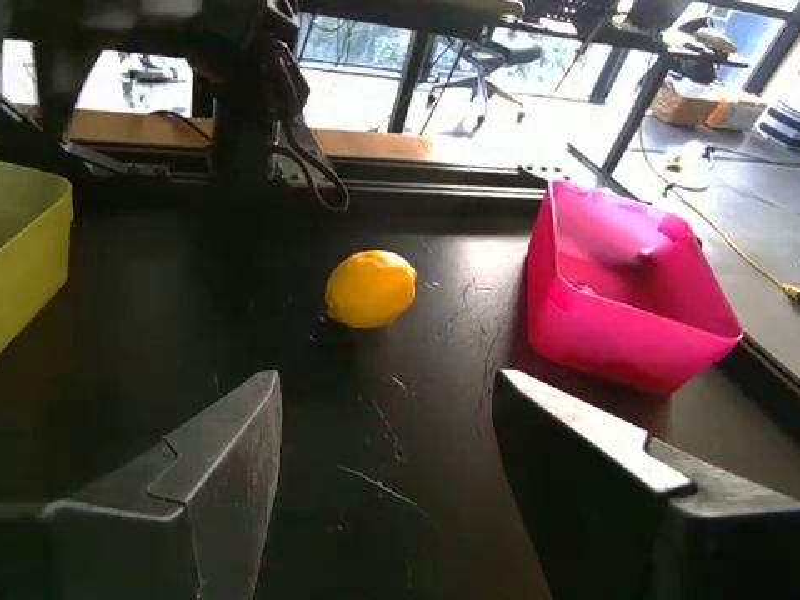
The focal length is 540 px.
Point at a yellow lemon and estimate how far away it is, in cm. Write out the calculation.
Pixel: (372, 280)
Edges: (327, 289), (414, 289)
Apparent size = 414 − 327 = 87 px
True size ≈ 5.7 cm
Distance = focal length × true size / apparent size = 540 × 5.7 / 87 = 35.4 cm
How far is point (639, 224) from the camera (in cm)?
49.4
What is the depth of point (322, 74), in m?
3.256
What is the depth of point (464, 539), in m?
0.271
